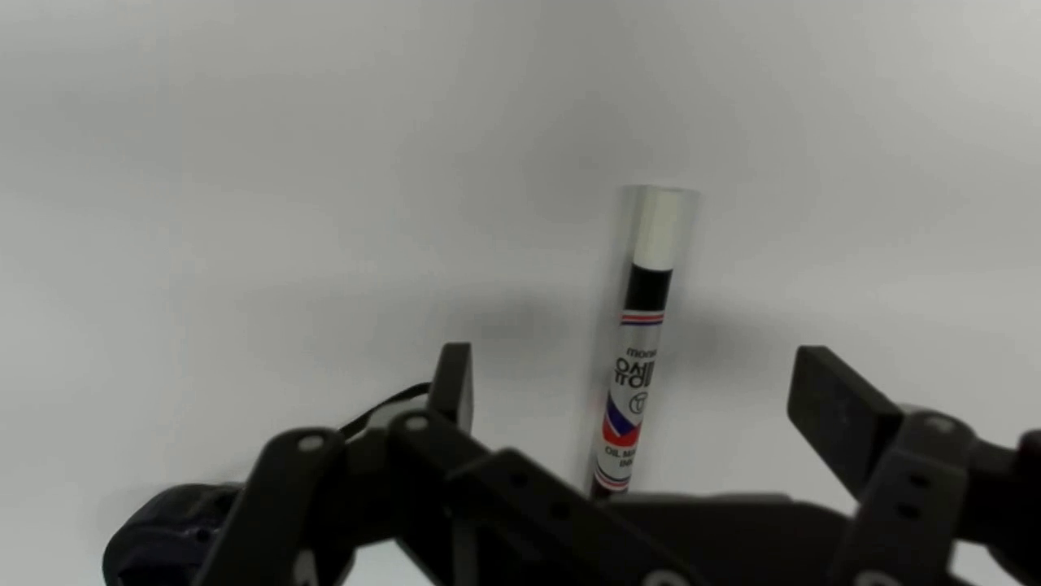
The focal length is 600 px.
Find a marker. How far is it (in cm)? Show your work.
Pixel: (663, 204)
Edge pixels: (619, 340), (658, 348)
Apparent span = √((658 − 619)² + (348 − 340)²) = 40 px
Physical span ≈ 1.5 cm
Depth = focal length × physical span / apparent span = 600 × 1.5 / 40 = 22.5 cm
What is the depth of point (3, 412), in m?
0.255
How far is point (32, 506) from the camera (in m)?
0.273
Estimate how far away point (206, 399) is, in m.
0.252
